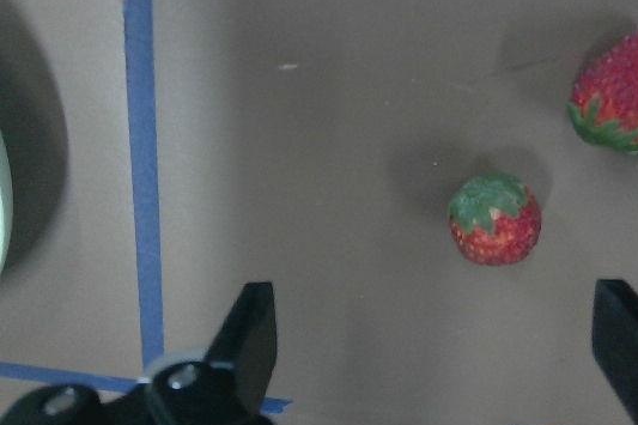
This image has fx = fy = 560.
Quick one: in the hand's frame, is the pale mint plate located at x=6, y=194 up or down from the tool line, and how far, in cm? up by 2.2 cm
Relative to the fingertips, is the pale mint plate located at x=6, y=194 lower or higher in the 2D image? higher
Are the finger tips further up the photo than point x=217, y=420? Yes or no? yes
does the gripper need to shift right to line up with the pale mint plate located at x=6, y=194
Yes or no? no
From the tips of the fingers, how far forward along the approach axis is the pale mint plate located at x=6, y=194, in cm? 2.9 cm
